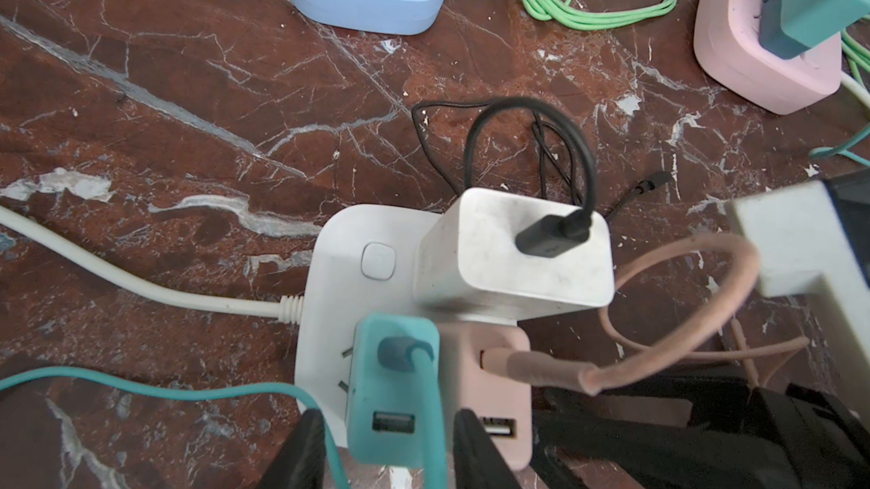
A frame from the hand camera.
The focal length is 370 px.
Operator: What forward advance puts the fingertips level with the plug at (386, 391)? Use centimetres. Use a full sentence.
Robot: The forward distance from the fingertips along the gripper's pointing direction to the plug at (386, 391) is 1.6 cm.
